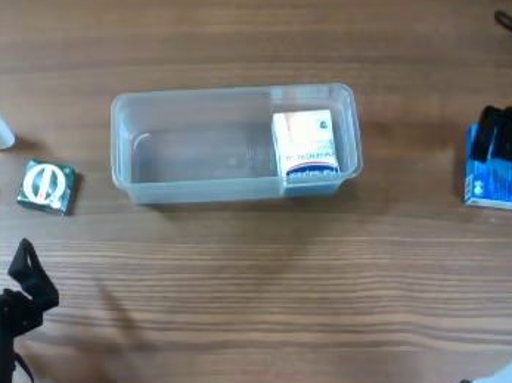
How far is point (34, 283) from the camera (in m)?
0.72
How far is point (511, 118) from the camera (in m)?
0.80
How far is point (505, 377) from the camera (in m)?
0.62
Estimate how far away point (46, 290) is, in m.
0.73
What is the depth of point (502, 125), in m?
0.80
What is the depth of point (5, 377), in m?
0.67
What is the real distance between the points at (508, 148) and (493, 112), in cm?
5.5
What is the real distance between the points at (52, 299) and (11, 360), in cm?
8.2
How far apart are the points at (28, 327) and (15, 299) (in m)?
0.05
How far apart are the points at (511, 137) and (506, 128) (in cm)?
1.2
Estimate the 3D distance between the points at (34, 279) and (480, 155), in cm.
54.2
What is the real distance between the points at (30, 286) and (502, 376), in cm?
48.1
